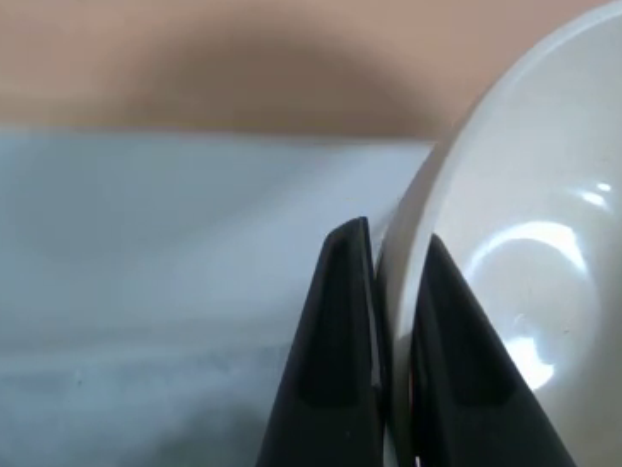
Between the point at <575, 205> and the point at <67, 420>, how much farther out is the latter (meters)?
By about 0.649 metres.

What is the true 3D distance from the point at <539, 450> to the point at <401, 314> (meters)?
Straight line: 0.028 metres.

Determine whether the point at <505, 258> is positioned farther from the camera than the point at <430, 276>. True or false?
True.

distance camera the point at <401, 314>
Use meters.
Roughly 0.084 metres from the viewpoint.

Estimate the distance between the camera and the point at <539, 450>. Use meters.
The depth is 0.065 metres.

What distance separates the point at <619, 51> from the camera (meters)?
Close to 0.120 metres.

